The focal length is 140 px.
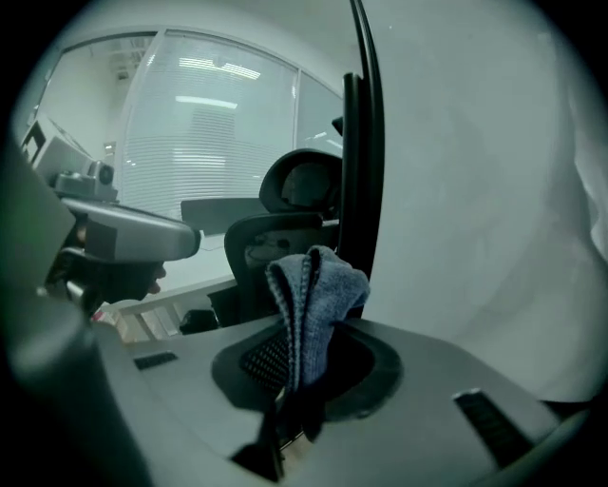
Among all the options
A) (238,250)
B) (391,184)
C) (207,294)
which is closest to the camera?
(391,184)

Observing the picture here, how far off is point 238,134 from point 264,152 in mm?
237

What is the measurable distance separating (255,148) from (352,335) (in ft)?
4.05

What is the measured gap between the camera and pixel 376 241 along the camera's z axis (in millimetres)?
132

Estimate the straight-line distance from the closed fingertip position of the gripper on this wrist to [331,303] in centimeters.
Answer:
4.1

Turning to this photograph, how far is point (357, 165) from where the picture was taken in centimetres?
12.3

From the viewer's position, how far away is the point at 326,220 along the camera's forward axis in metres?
0.38

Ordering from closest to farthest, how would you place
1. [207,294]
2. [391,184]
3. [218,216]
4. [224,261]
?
[391,184] → [207,294] → [224,261] → [218,216]

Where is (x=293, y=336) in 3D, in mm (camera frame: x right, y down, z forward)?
(-9, 53, 73)

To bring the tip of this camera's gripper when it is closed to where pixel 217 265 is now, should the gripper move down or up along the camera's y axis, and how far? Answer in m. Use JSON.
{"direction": "down", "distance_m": 0.039}

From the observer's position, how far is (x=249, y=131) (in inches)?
34.37

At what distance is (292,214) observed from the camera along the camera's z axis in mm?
324

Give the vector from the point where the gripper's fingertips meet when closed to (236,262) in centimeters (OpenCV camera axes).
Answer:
(-16.0, -0.8, 20.1)

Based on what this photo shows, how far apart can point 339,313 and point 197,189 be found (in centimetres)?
107.3

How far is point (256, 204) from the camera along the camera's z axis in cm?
105.0

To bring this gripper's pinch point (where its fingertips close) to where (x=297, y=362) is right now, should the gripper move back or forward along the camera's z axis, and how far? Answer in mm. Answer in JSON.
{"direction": "back", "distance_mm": 38}

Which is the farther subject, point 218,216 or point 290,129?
point 290,129

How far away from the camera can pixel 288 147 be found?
3.644 feet

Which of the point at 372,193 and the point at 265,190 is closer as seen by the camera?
the point at 372,193

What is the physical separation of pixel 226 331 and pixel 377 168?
6.53 inches

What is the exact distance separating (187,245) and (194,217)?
96.5cm

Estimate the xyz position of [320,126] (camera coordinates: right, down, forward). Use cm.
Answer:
(12.2, -118.2, 122.1)

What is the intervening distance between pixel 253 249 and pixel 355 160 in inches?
10.38

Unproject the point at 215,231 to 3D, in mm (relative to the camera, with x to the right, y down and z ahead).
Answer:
(-641, -75, 884)

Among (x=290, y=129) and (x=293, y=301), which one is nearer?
(x=293, y=301)

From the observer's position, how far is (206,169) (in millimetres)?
769

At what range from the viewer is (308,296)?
78mm
